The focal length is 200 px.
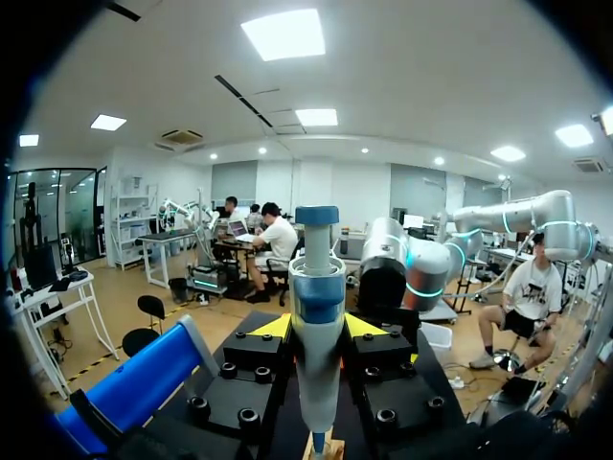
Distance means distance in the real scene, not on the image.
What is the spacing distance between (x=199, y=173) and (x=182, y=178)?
0.769 m

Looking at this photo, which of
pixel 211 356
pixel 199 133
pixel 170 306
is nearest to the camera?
pixel 211 356

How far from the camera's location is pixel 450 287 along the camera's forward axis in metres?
3.004

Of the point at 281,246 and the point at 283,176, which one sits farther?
the point at 283,176

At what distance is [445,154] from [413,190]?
168.1 cm

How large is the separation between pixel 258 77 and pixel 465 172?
553.4 centimetres

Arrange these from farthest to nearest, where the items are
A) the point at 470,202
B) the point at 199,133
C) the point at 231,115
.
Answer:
1. the point at 470,202
2. the point at 199,133
3. the point at 231,115

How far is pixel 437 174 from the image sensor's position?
4817 mm

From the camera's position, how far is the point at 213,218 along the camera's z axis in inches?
115.08

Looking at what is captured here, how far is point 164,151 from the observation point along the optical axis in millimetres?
3699

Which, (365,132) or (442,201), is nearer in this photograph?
(365,132)

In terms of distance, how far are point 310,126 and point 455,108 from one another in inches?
94.40

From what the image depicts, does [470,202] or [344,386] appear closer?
[344,386]

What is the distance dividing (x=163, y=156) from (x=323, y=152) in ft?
13.404

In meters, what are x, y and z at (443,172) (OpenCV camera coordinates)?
(3.671, -1.896, 4.772)

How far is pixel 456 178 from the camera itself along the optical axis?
4.737 metres

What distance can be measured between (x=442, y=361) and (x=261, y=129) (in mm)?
4279

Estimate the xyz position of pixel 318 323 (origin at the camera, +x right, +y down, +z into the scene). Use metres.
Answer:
(0.001, 0.036, 0.082)

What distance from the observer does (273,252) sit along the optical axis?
2.465 meters

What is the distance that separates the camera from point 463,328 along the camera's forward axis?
172.8 centimetres

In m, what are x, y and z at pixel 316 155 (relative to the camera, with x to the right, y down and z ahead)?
(0.022, -2.117, 4.867)

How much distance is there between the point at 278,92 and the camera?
6.578 ft

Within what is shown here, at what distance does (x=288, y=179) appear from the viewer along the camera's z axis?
538.3 cm
